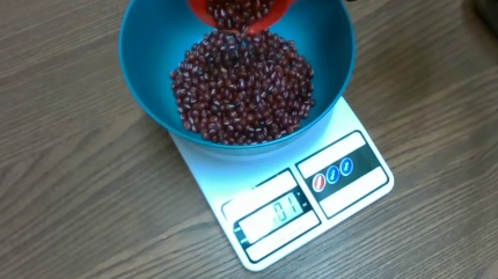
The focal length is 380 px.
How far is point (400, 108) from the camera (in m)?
0.373
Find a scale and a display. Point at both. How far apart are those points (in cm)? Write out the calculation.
Scale: pixel (284, 192), depth ≈ 32.2 cm
Display: pixel (276, 214), depth ≈ 31.8 cm
Offset across the image ≈ 2.0 cm
Depth offset = 32.2 - 31.8 = 0.4 cm
Straight-line distance = √(offset across the image² + depth offset²) = √(2.0² + 0.4²) = 2.0 cm
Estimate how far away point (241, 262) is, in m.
0.322
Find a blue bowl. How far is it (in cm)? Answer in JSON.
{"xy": [163, 29], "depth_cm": 30.5}
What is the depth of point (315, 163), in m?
0.329
